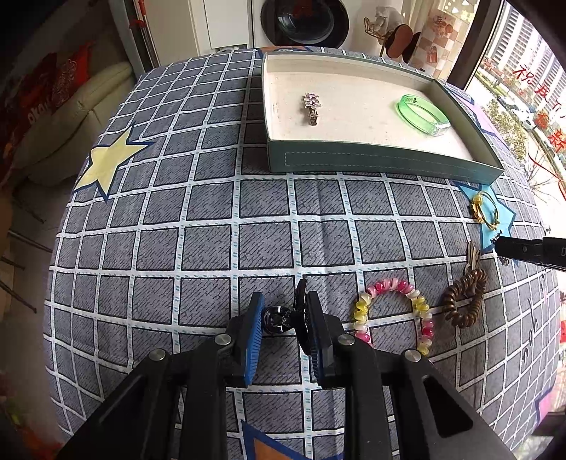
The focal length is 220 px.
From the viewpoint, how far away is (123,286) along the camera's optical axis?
0.444 ft

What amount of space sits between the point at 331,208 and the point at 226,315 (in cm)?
10.7

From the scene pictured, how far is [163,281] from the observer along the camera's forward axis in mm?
140

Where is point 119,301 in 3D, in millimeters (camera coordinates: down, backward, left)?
(47, -131, 131)

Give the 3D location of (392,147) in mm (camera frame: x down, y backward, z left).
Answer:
(-73, -144, -83)

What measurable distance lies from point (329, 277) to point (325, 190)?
2.69 inches

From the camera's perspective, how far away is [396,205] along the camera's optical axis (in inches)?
6.52

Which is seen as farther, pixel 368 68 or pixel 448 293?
pixel 368 68

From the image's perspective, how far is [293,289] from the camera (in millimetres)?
139

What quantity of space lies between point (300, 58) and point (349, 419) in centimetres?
35.6

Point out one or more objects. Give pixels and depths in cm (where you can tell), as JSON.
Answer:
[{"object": "rhinestone hair clip", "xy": [311, 106], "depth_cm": 19.7}, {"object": "green bangle", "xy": [402, 108]}, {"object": "brown coil hair tie", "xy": [467, 297]}, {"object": "pink-and-yellow bead bracelet", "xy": [389, 285]}, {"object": "yellow cord bracelet", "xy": [485, 209]}, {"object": "small chrome-and-black ornament", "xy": [275, 318], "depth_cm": 12.0}]

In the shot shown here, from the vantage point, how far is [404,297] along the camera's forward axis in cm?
13.9

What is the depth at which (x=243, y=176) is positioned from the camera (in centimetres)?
17.1

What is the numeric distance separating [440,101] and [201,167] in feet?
1.221

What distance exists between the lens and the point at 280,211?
6.25 inches

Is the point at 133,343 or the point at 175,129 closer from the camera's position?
the point at 133,343

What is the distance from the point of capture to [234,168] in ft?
0.572

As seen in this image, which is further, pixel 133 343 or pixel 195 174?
pixel 195 174
